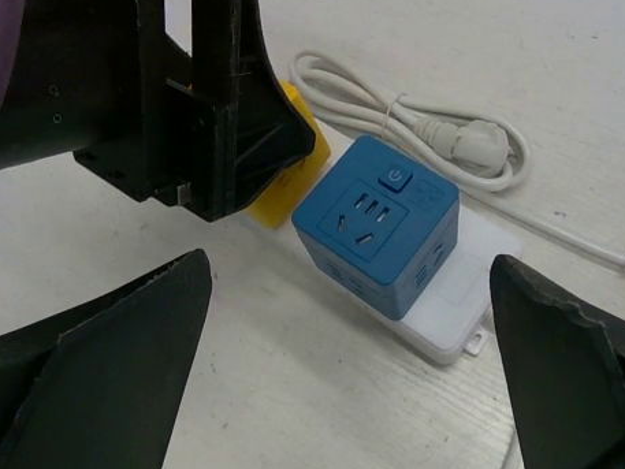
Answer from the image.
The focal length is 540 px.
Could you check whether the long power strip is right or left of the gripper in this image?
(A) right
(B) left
A

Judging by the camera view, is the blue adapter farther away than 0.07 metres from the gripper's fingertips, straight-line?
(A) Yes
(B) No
A

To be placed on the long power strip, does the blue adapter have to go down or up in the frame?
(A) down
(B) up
A

